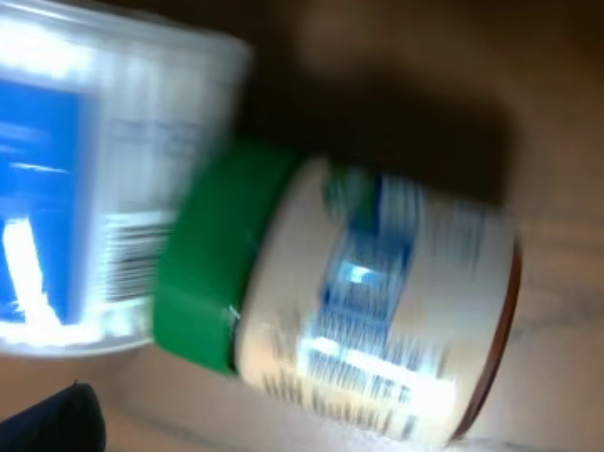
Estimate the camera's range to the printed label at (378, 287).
11.9 centimetres.
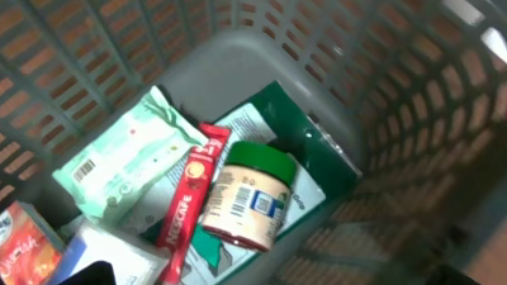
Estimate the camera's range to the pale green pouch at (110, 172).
39.2 centimetres.
